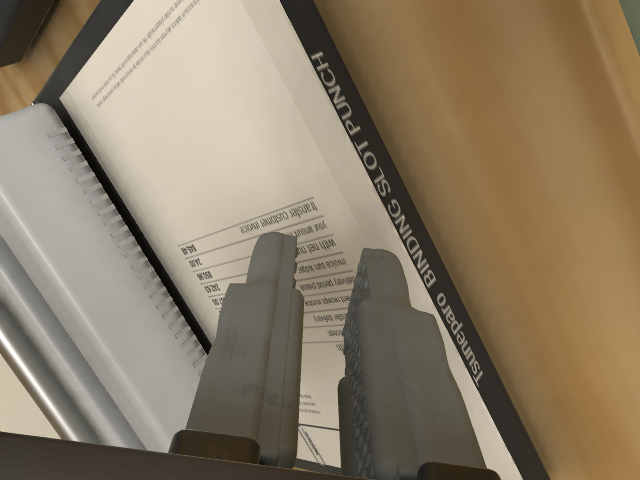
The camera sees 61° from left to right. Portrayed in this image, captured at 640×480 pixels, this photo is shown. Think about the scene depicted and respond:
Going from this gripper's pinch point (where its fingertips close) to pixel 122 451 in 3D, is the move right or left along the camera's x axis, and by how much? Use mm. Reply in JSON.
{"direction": "left", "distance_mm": 23}

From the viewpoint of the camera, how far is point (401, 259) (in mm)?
233

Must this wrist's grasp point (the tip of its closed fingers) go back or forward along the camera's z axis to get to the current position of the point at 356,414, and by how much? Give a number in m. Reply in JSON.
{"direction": "back", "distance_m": 0.037}

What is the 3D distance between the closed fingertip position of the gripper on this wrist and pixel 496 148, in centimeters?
10.9

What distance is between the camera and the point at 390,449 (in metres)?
0.08

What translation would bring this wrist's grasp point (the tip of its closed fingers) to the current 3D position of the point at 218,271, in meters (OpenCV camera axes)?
(-0.063, 0.007, 0.184)

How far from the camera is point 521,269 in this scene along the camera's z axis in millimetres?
241

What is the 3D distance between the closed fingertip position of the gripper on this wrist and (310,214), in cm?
10.5

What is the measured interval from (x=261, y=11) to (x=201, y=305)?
21.8 cm

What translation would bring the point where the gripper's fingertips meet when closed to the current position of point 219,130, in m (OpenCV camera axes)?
(-0.049, -0.066, 0.114)

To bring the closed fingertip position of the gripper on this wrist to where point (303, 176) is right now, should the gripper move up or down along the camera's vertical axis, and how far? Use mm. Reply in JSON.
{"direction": "up", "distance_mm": 41}

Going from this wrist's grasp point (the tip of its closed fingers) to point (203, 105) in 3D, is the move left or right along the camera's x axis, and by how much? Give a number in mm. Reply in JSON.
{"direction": "left", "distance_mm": 57}

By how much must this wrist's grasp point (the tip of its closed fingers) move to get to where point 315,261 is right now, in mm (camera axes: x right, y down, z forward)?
(-3, -2, 118)

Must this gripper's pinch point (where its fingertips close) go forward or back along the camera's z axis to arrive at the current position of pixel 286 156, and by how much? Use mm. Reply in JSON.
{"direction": "forward", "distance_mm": 93}

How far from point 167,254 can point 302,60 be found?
0.657 feet

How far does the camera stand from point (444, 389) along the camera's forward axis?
0.322 feet

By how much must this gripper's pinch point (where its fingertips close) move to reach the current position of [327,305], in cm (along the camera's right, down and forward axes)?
(0.4, 2.1, 13.0)

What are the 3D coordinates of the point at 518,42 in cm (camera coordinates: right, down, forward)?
(7.1, -7.0, 19.5)

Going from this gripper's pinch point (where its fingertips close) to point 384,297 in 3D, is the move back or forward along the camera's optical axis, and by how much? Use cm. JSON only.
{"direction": "back", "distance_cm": 2.8}

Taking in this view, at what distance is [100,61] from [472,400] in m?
0.26
